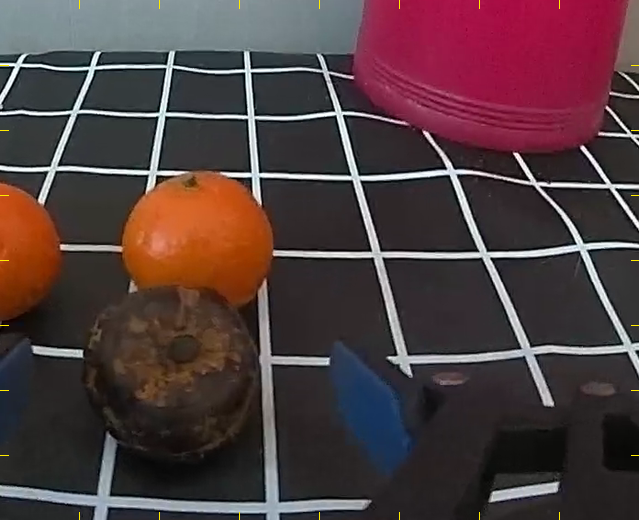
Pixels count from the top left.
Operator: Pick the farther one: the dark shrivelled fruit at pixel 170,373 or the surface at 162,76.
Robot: Probably the surface at 162,76.
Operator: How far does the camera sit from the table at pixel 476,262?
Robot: 9.0 in from the camera.
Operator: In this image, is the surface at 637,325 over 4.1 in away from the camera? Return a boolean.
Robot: true
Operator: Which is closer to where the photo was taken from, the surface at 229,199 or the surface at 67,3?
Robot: Closer: the surface at 229,199
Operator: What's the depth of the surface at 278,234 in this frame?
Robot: It's about 9.0 in away.
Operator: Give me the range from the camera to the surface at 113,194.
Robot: The camera is 9.3 in from the surface at 113,194.
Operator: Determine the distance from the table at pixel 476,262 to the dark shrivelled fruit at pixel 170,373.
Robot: Roughly 4.7 in in a straight line.
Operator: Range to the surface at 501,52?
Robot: Around 10.8 in.
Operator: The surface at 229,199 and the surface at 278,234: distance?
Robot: It comes to 1.9 in.
